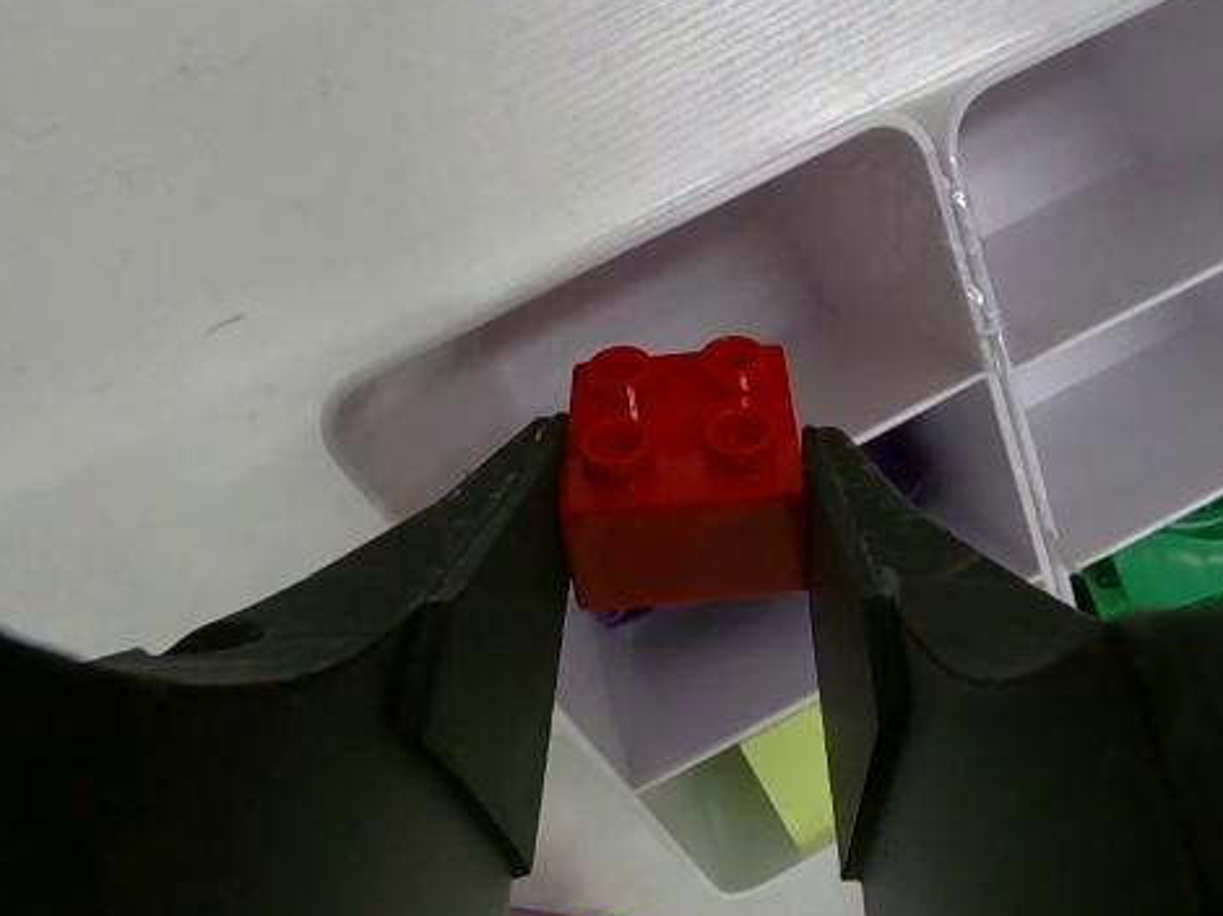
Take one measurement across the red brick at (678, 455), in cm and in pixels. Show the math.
Real size: about 3.4 cm
Opposite edges: (669, 355), (693, 604)
Apparent size = sqrt((693 - 669)^2 + (604 - 355)^2) = 250 px
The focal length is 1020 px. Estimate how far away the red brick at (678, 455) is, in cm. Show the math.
Depth = focal length * real size / apparent size = 1020 * 3.4 / 250 = 13.9 cm
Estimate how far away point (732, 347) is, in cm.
14.4
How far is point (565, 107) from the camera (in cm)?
26.6
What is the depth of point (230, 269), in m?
0.262
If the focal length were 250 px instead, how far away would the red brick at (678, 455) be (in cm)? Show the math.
Depth = focal length * real size / apparent size = 250 * 3.4 / 250 = 3.4 cm
